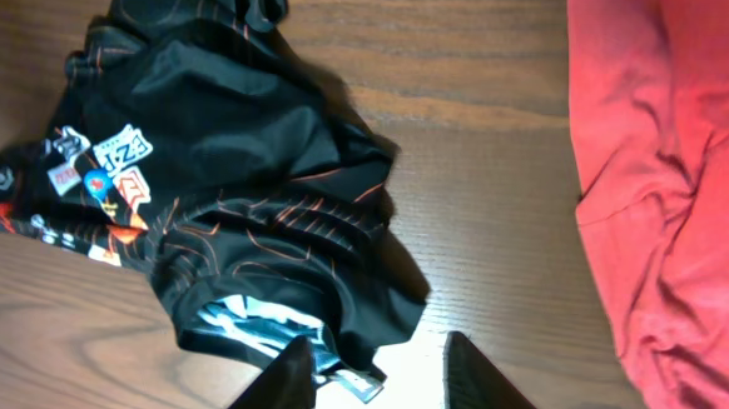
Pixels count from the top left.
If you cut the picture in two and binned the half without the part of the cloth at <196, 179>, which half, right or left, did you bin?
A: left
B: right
B
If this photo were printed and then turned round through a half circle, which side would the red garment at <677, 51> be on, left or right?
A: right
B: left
B
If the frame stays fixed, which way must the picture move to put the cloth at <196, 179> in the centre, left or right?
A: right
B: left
A
